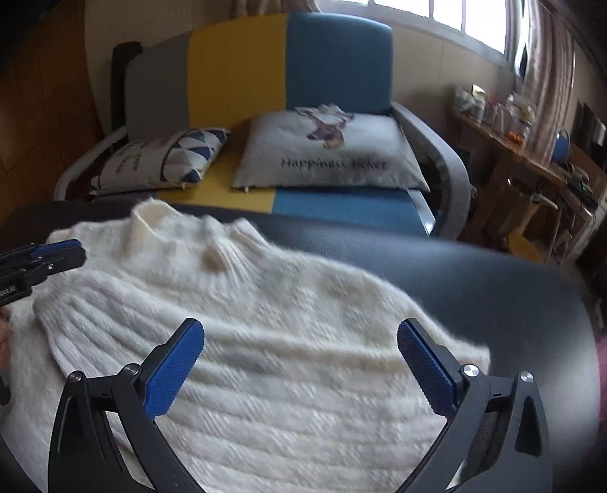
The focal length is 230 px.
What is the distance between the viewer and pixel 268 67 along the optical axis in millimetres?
603

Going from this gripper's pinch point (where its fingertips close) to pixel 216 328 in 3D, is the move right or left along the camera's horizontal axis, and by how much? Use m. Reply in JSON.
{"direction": "left", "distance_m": 0.053}

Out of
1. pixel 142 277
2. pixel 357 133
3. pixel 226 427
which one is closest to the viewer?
pixel 226 427

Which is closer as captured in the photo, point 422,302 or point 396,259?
point 422,302

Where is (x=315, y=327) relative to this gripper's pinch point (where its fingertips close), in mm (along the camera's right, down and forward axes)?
(9, 9, 11)

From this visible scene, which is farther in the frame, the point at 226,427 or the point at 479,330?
the point at 479,330

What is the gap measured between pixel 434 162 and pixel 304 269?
1.555 ft

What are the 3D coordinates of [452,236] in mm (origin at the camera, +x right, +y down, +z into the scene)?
(342, -40, 440)

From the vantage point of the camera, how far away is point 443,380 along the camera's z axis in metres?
0.061

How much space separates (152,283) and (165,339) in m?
0.055

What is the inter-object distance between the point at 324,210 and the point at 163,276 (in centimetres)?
42.7

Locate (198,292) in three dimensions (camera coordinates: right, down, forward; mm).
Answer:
(-73, 28, 156)

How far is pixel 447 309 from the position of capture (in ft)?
0.518

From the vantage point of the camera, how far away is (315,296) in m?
0.157

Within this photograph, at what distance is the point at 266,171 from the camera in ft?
1.908

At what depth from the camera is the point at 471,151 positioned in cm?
88.1

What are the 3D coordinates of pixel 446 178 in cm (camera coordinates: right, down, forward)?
(30.6, -15.6, 39.6)

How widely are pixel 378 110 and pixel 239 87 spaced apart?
0.498 metres

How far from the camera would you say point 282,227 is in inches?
8.83

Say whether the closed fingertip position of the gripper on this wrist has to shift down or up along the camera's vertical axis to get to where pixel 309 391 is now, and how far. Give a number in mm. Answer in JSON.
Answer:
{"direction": "down", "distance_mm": 39}

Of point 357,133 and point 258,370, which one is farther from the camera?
point 357,133

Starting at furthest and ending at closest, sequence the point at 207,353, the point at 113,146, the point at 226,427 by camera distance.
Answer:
the point at 113,146
the point at 207,353
the point at 226,427

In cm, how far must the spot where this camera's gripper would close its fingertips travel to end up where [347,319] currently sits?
3.3

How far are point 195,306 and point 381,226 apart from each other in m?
0.449

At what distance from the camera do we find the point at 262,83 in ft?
2.099

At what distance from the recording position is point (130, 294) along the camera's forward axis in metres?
0.146

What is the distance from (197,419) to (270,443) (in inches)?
1.67
